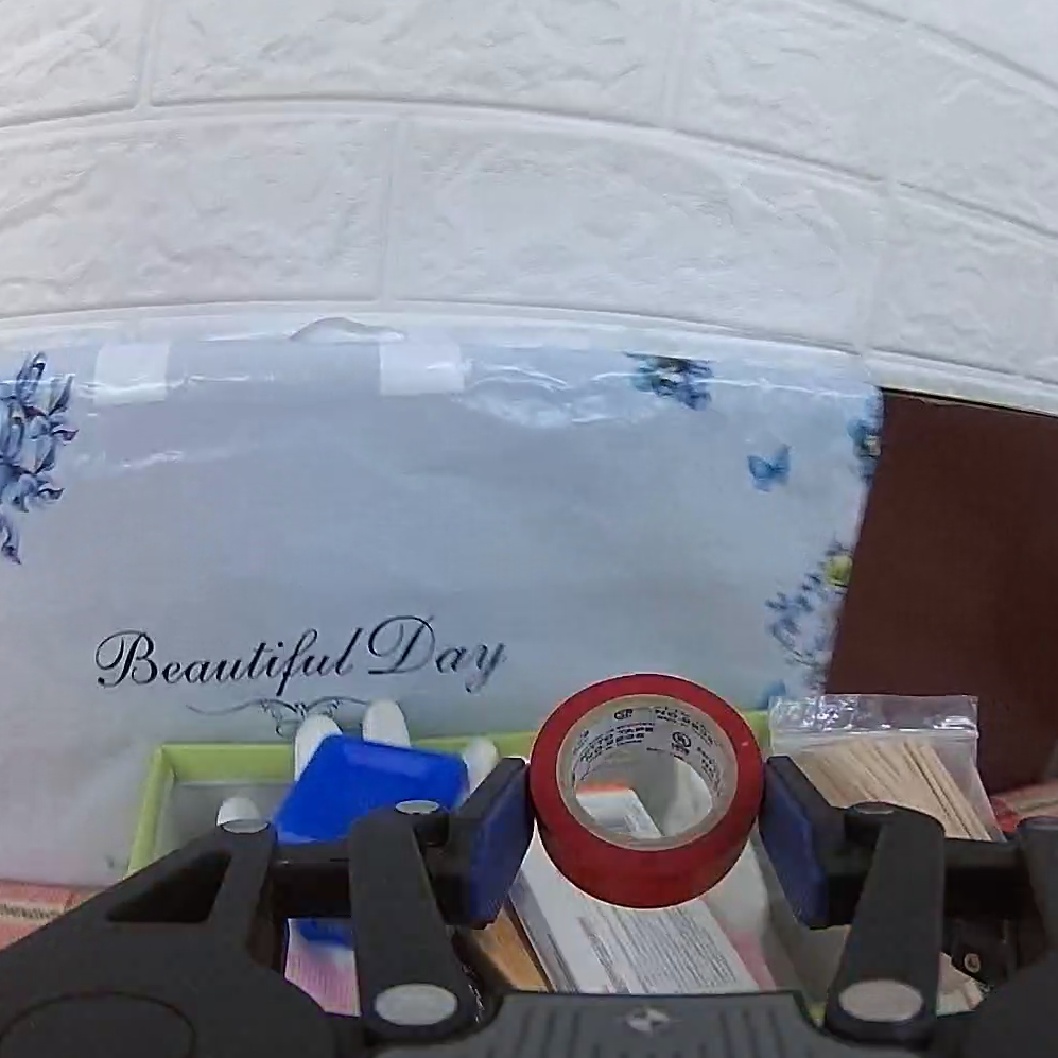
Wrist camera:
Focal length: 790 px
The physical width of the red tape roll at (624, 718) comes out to 4cm.
